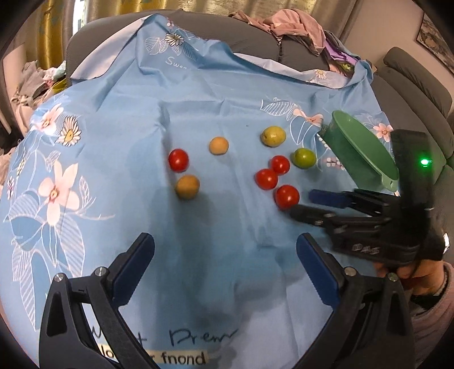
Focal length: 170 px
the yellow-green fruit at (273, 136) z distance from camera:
10.4 in.
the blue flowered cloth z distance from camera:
4.5 in.
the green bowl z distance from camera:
8.5 in.
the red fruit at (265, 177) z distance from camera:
8.4 in.
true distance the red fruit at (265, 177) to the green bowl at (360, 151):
6.7 in.
